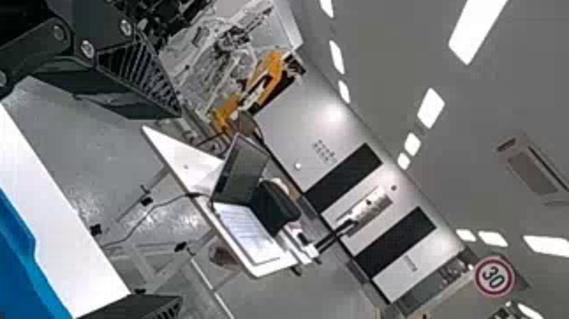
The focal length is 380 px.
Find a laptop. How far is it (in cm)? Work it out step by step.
Position in the image: (247, 159)
Edges: (234, 140), (252, 262)
Size in pixels = sqrt((252 - 234)^2 + (262 - 140)^2) = 123 px
Physical size: about 38.7 cm
Depth = focal length * physical size / size in pixels = 380 * 38.7 / 123 = 119.6 cm
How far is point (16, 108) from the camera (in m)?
2.090
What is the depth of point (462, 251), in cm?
879.3
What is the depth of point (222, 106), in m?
6.418
